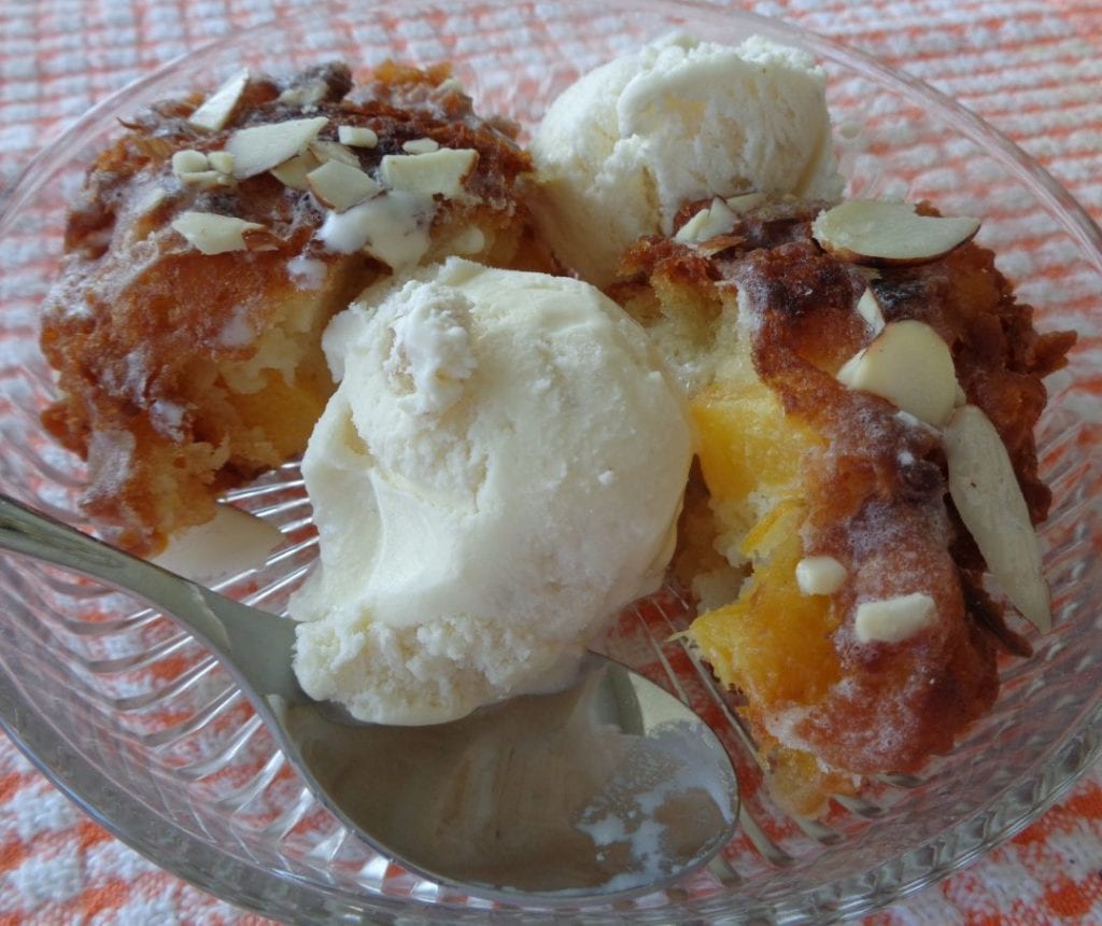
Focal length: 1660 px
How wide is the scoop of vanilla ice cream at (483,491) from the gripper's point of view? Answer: Approximately 50 mm.
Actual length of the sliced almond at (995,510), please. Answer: Approximately 25 mm.
